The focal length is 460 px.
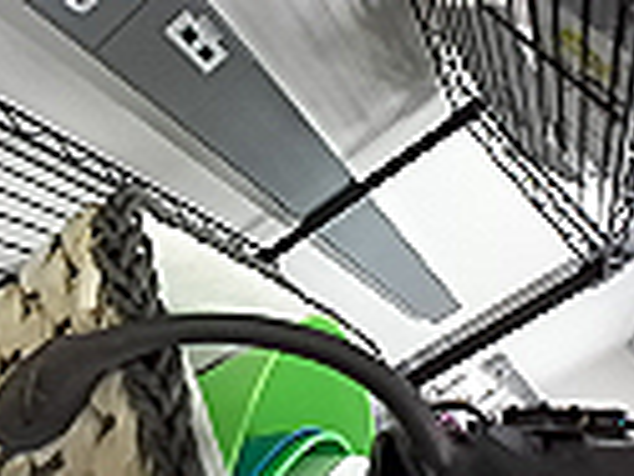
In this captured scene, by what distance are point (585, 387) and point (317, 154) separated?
424.1 centimetres

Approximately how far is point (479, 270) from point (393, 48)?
3.030 ft

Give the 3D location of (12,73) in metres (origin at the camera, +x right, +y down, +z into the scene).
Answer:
(-0.329, -0.178, 0.503)

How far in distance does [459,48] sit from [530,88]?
171mm

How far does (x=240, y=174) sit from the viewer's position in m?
0.696

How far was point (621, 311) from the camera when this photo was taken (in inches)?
116.70

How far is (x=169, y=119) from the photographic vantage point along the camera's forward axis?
621mm

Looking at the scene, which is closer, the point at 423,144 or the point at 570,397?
the point at 423,144

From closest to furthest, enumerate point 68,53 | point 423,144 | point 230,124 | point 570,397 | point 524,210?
point 68,53 < point 230,124 < point 423,144 < point 524,210 < point 570,397

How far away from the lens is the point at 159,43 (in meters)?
0.490

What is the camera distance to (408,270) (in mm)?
1156

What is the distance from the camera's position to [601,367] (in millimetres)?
3982

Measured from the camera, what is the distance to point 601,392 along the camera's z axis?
3.869 metres

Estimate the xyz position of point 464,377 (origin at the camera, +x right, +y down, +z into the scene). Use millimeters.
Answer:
(819, 777, 2484)

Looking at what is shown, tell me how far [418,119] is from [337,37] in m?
0.242

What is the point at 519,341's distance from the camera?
2418mm

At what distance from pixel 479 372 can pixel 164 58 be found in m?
2.511

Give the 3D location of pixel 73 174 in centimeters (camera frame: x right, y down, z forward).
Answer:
(-33.5, -8.7, 63.6)

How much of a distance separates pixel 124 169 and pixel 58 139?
9.3 cm

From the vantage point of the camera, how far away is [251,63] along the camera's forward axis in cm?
55.1

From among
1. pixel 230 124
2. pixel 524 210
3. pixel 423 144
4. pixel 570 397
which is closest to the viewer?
pixel 230 124

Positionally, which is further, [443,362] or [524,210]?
[524,210]
